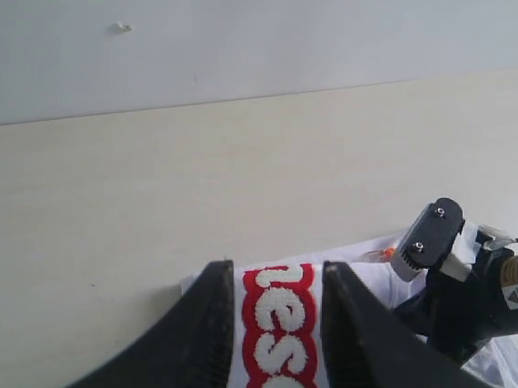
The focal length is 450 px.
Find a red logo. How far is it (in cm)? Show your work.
Location: (279, 310)
Edge pixels: (244, 340), (312, 337)
Size in pixels = √((312 − 244)² + (340 − 337)²) = 68 px
Physical size ≈ 6.3 cm
Depth = focal length × physical size ÷ size in pixels = 450 × 6.3 ÷ 68 = 41.7 cm
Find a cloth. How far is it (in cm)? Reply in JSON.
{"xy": [279, 369], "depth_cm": 39.1}
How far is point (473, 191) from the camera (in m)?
0.631
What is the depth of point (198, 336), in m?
0.079
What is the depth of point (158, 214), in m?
0.499
